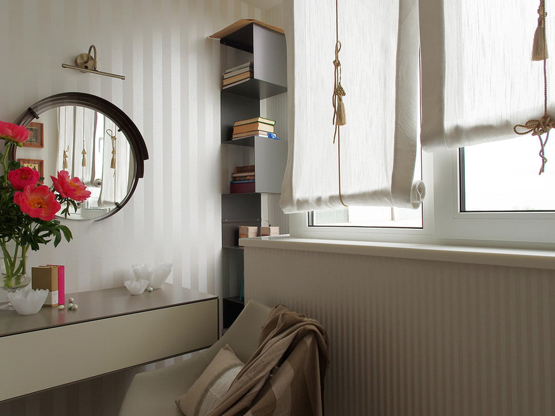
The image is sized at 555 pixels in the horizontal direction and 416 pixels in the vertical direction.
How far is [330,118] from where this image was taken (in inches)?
69.8

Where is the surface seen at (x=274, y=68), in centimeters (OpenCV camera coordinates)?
(-2, -94, 265)

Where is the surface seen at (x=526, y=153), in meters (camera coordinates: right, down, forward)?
(0.79, -0.17, 1.27)

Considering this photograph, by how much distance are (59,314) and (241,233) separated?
1.26m

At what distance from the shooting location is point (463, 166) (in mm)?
1419

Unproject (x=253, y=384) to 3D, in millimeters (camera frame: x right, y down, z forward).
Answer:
(-72, 522, 1163)

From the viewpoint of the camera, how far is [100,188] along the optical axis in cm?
216

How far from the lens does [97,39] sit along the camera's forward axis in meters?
2.17

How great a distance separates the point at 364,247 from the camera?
57.3 inches

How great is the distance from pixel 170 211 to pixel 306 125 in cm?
108

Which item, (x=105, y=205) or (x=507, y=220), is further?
(x=105, y=205)

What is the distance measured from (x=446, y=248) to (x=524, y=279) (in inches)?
10.0

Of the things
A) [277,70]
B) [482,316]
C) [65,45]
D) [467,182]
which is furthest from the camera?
[277,70]

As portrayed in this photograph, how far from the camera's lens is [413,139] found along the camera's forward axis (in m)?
1.44

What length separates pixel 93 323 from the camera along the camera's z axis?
1640 mm

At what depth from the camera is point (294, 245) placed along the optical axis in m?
1.73

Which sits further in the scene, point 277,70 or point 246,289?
point 277,70

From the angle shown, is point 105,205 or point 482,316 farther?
point 105,205

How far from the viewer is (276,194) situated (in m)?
2.87

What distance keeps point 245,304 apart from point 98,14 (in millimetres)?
1778

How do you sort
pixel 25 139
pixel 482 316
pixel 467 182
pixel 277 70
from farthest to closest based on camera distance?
pixel 277 70 → pixel 25 139 → pixel 467 182 → pixel 482 316

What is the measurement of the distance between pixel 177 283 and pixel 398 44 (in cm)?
186

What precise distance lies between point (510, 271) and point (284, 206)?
104 cm
